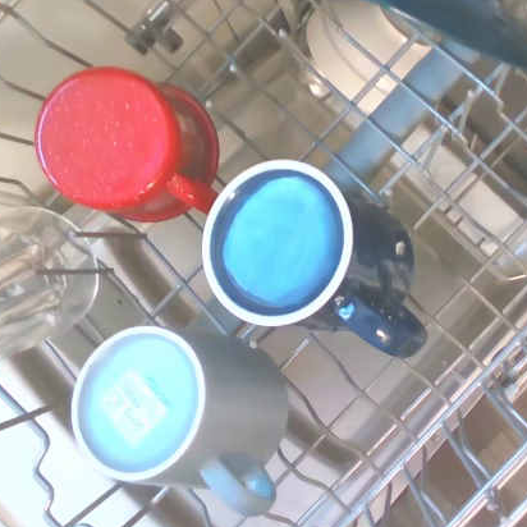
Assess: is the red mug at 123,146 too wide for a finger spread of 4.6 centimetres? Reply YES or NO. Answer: YES.
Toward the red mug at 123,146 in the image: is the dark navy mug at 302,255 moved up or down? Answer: up
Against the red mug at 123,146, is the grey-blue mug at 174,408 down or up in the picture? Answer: down
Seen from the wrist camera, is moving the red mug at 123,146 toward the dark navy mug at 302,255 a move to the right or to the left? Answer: right
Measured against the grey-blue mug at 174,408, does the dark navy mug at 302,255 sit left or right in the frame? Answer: right
